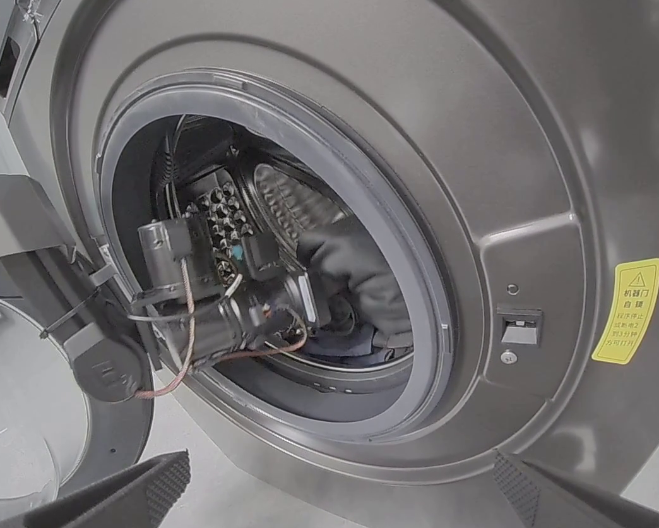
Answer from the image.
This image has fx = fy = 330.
Is the distance from the camera to the surface at (233, 471) greater than the distance to the surface at (341, 138)?

yes

Please determine how far apart the surface at (357, 366) and the surface at (33, 357) are. Reply in plain English.

The distance separating the surface at (357, 366) and the surface at (33, 357) is roughly 36.2 cm.

Work out how far the surface at (357, 366) is from the camera's viewpoint. Reply in plain English.

In camera coordinates, the surface at (357, 366) has a depth of 35.6 cm.

Which is closer: the surface at (33, 357), the surface at (421, 384)? Reply in plain English.

In the depth comparison of the surface at (33, 357) and the surface at (421, 384), the closer one is the surface at (421, 384).

From the camera, how far is the surface at (99, 455)? Reply in plain English.

The estimated depth of the surface at (99, 455) from the camera is 31.7 cm.

Need depth of the surface at (72, 445) from the camera. Reply in plain English.

The surface at (72, 445) sits 29.3 cm from the camera.

How far apart, point to point, are the surface at (72, 445) and the surface at (99, 455)? Reply in plain English.

The distance from the surface at (72, 445) to the surface at (99, 455) is 3.9 cm.

